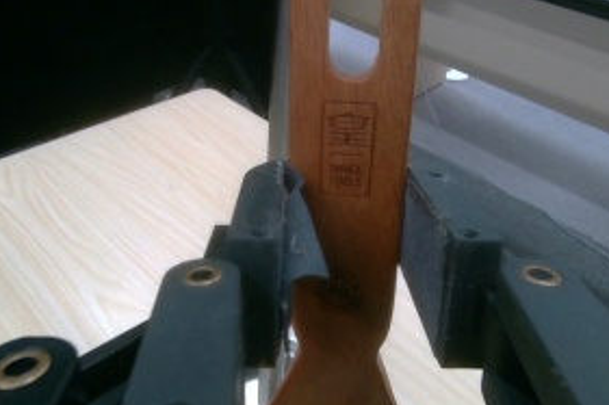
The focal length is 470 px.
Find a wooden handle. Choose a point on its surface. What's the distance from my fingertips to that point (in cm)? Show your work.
Where the fingertips would meet: pixel (335, 193), depth ≈ 11.2 cm
Wooden handle: pixel (347, 111), depth ≈ 9.2 cm
Forward = object depth - fingertip depth = 9.2 - 11.2 = -2.0 cm
Right of the fingertips ≈ 0.1 cm
Down from the fingertips ≈ -1.7 cm
Distance = √(forward² + right² + down²) = √((-2.0)² + 0.1² + (-1.7)²) = 2.6 cm
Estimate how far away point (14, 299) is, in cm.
44.2
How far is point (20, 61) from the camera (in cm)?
120.5
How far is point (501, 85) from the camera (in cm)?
182.0
